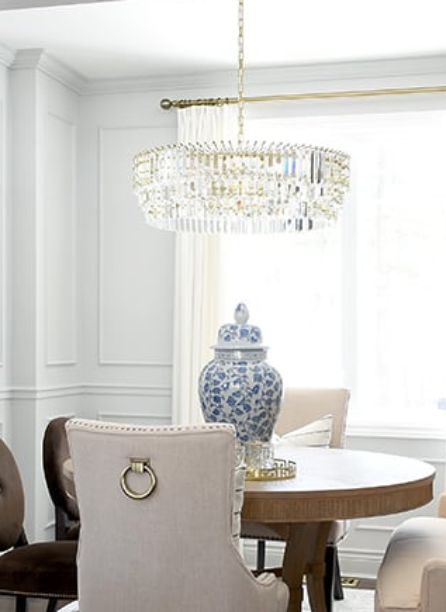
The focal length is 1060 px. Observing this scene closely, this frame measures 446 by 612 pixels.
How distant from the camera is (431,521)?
14.8ft

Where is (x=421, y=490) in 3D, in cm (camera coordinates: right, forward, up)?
(68, 365, -63)

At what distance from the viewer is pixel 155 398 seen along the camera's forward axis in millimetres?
6301

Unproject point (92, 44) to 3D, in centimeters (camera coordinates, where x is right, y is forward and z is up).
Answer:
(-69, 561, 138)

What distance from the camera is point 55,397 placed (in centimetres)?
604

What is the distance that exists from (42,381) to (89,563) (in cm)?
286

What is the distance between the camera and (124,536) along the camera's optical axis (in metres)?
3.02

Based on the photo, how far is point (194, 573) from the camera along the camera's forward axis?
9.79 ft

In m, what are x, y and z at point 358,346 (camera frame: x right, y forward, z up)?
(0.77, 6.05, -0.23)

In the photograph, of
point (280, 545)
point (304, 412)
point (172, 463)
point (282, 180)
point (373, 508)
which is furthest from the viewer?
point (280, 545)

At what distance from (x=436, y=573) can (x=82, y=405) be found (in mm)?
3542

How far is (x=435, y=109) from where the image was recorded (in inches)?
231

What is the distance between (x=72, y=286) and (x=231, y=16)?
6.61 feet

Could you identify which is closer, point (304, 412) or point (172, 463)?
point (172, 463)

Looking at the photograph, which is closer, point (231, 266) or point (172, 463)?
point (172, 463)

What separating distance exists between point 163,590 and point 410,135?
3702 mm

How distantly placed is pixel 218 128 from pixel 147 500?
352 centimetres

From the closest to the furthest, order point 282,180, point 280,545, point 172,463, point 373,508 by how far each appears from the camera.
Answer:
1. point 172,463
2. point 373,508
3. point 282,180
4. point 280,545

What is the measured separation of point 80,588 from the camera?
3124mm

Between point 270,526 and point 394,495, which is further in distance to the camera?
point 270,526

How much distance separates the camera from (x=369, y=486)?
3.50 meters

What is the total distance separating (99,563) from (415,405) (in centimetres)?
326

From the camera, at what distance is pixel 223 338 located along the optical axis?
157 inches
